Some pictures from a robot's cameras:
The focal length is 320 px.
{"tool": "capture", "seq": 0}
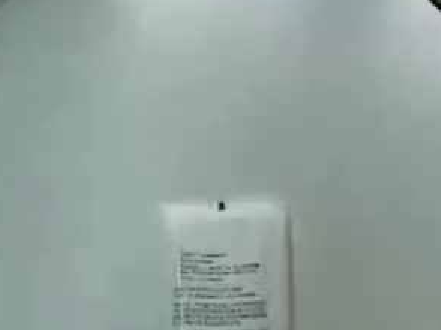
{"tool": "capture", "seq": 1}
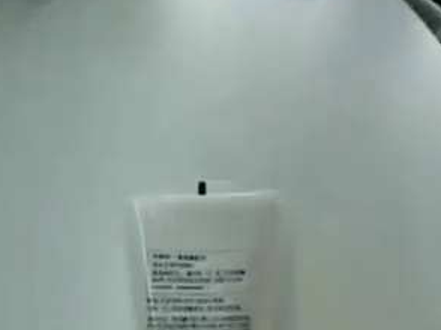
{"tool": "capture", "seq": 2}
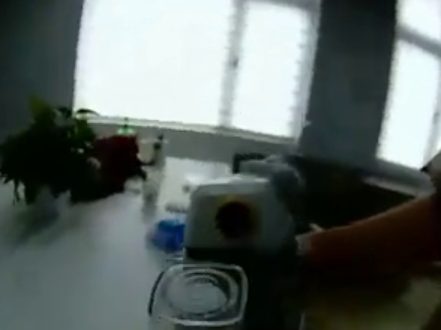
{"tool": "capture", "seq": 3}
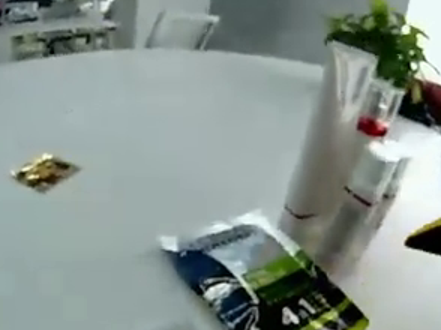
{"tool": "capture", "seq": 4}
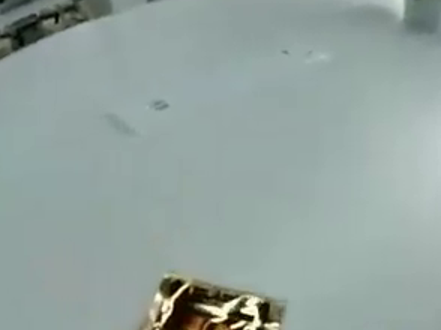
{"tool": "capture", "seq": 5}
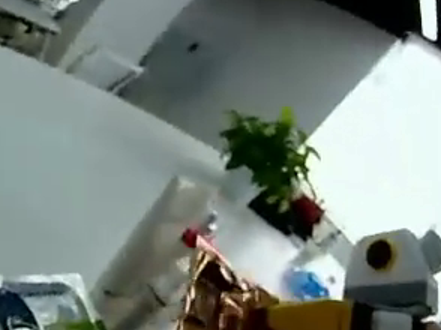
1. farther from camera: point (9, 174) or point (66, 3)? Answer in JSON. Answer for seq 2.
{"value": "point (66, 3)"}
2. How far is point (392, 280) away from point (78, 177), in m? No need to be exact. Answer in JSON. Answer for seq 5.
{"value_m": 0.49}
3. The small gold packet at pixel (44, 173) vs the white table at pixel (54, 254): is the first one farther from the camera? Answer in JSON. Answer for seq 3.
{"value": true}
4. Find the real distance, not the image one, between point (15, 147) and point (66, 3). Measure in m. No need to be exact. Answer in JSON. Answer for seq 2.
{"value_m": 1.80}
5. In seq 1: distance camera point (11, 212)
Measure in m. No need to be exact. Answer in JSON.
{"value_m": 0.19}
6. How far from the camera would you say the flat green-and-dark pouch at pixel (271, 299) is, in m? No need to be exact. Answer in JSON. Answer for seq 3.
{"value_m": 0.23}
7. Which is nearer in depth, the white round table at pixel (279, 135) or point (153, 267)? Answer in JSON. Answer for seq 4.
{"value": "point (153, 267)"}
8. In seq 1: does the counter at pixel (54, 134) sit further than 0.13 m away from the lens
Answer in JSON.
{"value": true}
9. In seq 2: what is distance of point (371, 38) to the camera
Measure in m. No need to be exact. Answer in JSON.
{"value_m": 2.18}
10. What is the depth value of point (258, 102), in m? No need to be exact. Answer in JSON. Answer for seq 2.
{"value_m": 2.34}
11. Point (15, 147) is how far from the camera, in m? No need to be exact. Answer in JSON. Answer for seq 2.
{"value_m": 0.86}
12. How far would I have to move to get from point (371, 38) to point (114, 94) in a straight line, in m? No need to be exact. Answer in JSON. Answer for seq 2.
{"value_m": 2.02}
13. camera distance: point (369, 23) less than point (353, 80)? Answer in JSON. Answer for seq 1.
{"value": false}
